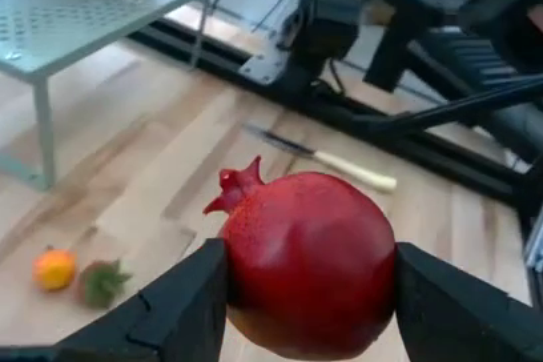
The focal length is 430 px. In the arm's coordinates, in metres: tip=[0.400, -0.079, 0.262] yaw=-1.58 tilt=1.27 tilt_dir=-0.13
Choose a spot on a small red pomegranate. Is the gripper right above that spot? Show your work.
Small red pomegranate: at (306, 232)
Going straight down, the gripper lands at: (309, 258)
Error right in the image: about -0.007 m
Error up in the image: about -0.005 m, after correcting for the viewing angle (in raw pixels, the point is above the landing spot)
Image right, in the arm's axes = (cos(yaw), sin(yaw)) = (cos(-1.58), sin(-1.58)) = (-0.009, -1.000)
Image up, in the arm's axes = (-sin(yaw), cos(yaw)) = (1.000, -0.009)
Move = error right * image right + error up * image up = -0.007 * (-0.009, -1.000) + (-0.005) * (1.000, -0.009) = (-0.005, 0.007) m
Goal = tip + move = (0.400, -0.079) + (-0.005, 0.007) = (0.395, -0.072) m
Length of the move = sqrt((-0.005)^2 + 0.007^2) = 0.009 m
Lined up (within 0.02 m)? 0.009 < 0.02, so yes
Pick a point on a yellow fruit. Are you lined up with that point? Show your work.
Yellow fruit: at (55, 272)
Going straight down, the gripper lands at: (309, 258)
Error right in the image: about -0.105 m
Error up in the image: about 0.142 m, after correcting for the viewing angle (in raw pixels, the point is below the landing spot)
Image right, in the arm's axes = (cos(yaw), sin(yaw)) = (cos(-1.58), sin(-1.58)) = (-0.009, -1.000)
Image up, in the arm's axes = (-sin(yaw), cos(yaw)) = (1.000, -0.009)
Move = error right * image right + error up * image up = -0.105 * (-0.009, -1.000) + 0.142 * (1.000, -0.009) = (0.143, 0.104) m
Goal = tip + move = (0.400, -0.079) + (0.143, 0.104) = (0.543, 0.025) m
Length of the move = sqrt(0.143^2 + 0.104^2) = 0.177 m
Lined up (within 0.02 m)? 0.177 >= 0.02, so no
